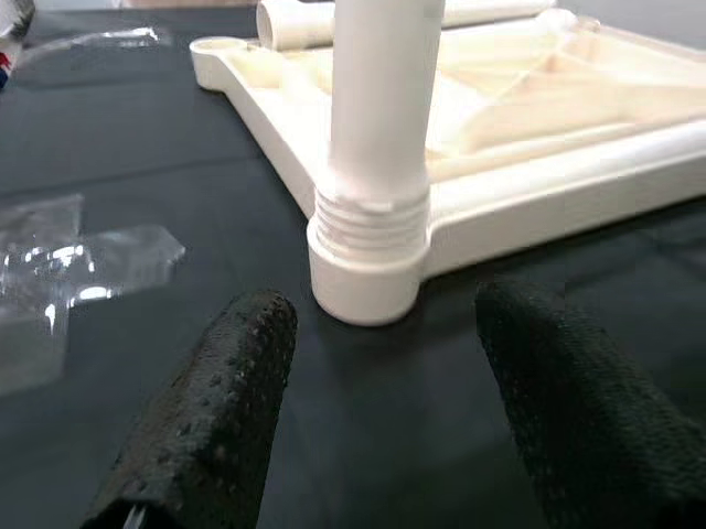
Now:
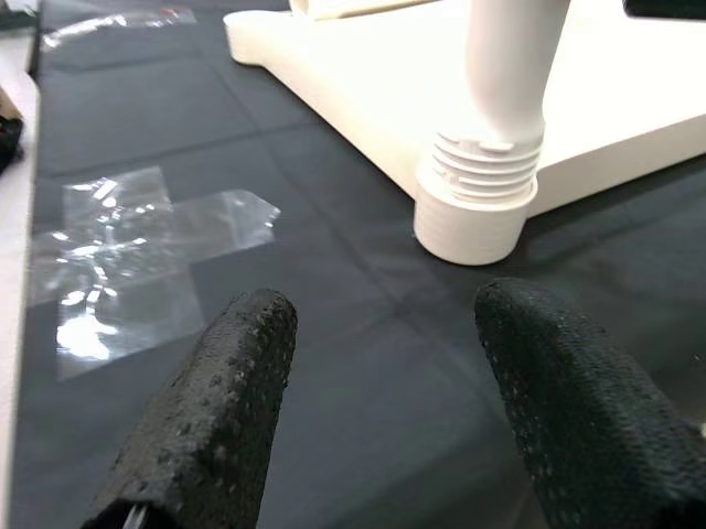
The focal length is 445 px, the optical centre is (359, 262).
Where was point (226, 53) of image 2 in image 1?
[192, 77]
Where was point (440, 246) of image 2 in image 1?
[330, 303]
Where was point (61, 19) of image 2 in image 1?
[42, 35]
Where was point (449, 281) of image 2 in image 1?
[335, 343]
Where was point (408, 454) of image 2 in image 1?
out of view
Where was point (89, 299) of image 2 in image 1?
out of view
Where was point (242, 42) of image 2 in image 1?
[205, 68]
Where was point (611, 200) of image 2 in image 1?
[540, 259]
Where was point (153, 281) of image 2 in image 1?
[28, 322]
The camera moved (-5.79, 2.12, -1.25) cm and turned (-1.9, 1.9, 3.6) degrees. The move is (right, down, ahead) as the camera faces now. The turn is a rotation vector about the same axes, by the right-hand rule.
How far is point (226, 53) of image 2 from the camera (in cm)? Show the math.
Same point in image 1: (192, 77)
Lens distortion: small
Corrected for the turn = (192, 77) rotated by (1.9, -1.9, -3.6) degrees = (160, 68)
Parallax in x = 160 - 226 = -66 px
Pixels from centre = 160 - 359 = -199 px
Depth = (focal length * move right - pixels from centre * move ahead) / parallax = (445 * (-5.79) - (-199) * (-1.25)) / (-66) = (-2576.55 - 248.75) / (-66) = -2825.3 / (-66) = 42.8 cm
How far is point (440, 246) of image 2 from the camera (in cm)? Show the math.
Same point in image 1: (330, 303)
Lens distortion: small
Corrected for the turn = (330, 303) rotated by (1.9, -1.9, -3.6) degrees = (317, 290)
Parallax in x = 317 - 440 = -123 px
Pixels from centre = 317 - 359 = -42 px
Depth = (focal length * move right - pixels from centre * move ahead) / parallax = (445 * (-5.79) - (-42) * (-1.25)) / (-123) = (-2576.55 - 52.5) / (-123) = -2629.05 / (-123) = 21.4 cm
